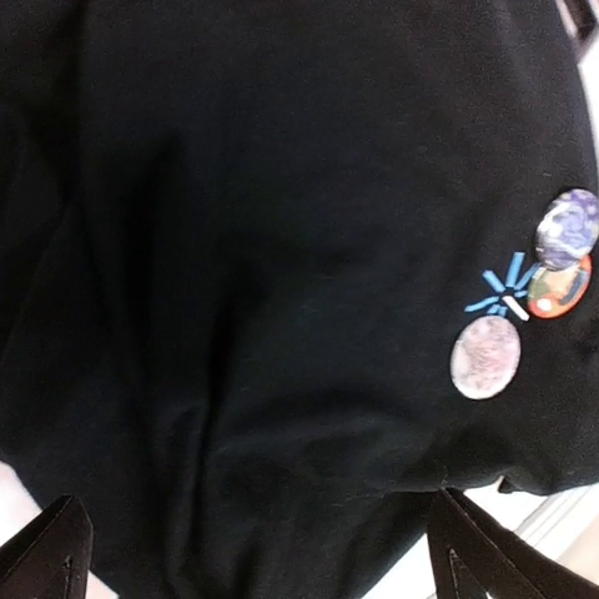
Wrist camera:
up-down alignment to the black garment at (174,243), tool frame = up 47 mm
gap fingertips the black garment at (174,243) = 80 mm
